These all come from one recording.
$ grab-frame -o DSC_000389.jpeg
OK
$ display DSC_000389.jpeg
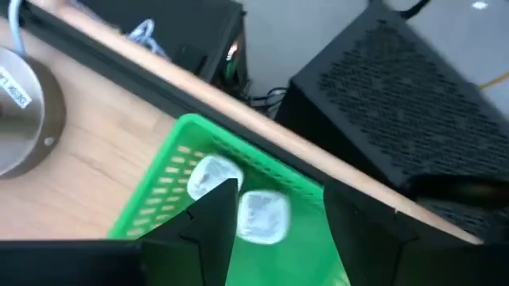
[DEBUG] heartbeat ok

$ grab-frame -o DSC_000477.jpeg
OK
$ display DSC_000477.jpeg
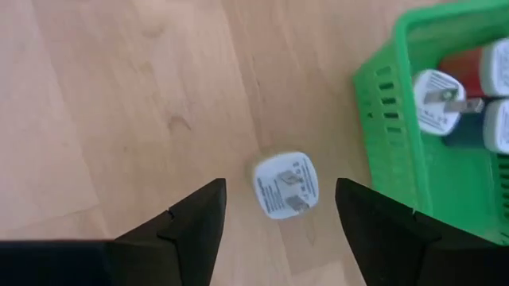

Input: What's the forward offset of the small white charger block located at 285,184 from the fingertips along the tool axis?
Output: 0.011m
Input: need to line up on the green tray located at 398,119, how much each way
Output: Right: 0.053m, up: 0.026m
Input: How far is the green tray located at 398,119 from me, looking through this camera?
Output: 0.115m
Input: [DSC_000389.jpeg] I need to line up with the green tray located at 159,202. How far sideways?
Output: Left: 0.068m
